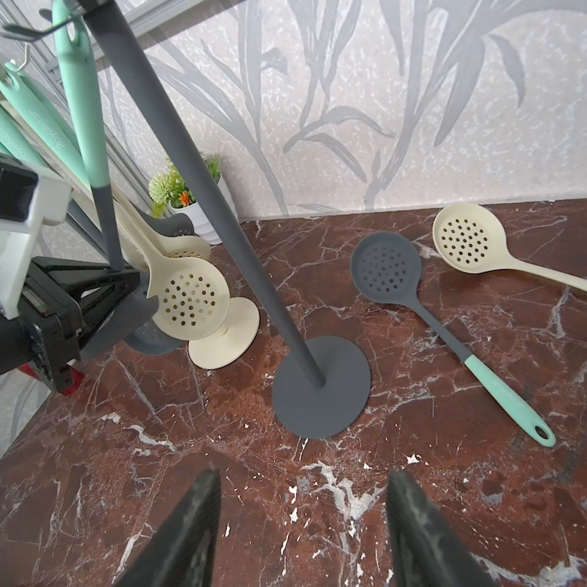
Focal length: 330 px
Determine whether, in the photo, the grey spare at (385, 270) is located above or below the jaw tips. Above
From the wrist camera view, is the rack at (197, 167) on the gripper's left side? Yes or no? Yes
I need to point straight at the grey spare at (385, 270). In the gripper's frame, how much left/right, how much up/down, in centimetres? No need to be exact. Right by 13 centimetres, down by 10 centimetres
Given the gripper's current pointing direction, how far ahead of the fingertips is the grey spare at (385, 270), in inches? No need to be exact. 16 inches
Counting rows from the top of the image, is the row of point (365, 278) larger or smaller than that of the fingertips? Smaller
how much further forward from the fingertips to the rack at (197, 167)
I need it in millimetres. 178 millimetres
